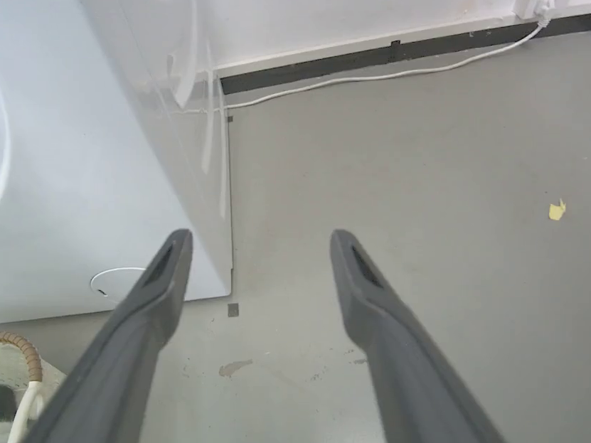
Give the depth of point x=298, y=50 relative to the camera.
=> 759 mm from the camera.
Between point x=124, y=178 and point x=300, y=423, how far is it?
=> Estimated: 345 mm.
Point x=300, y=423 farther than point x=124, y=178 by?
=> by 143 mm
